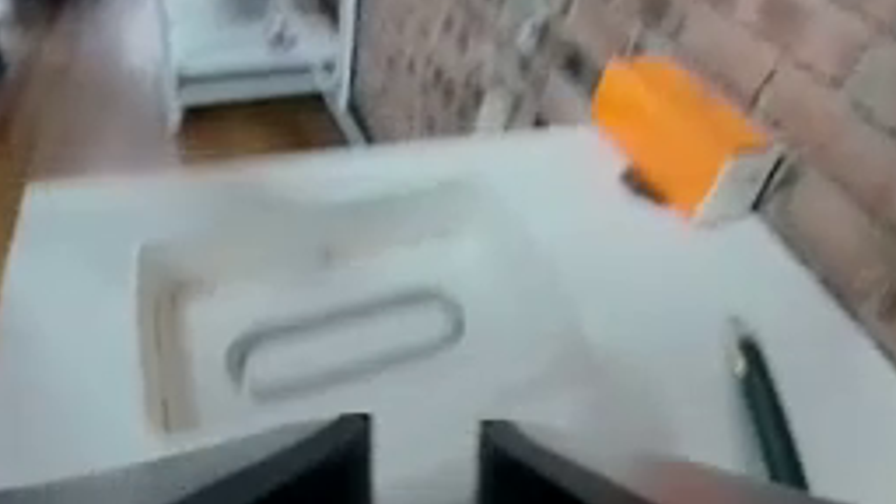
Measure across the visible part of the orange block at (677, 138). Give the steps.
Real span ≈ 20.9 cm
Endpoints: (604, 81), (759, 202)
Span in pixels = √((759 − 604)² + (202 − 81)²) = 197 px
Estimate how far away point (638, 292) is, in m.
0.408
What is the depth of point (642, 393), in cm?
33.4
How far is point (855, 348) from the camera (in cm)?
39.5
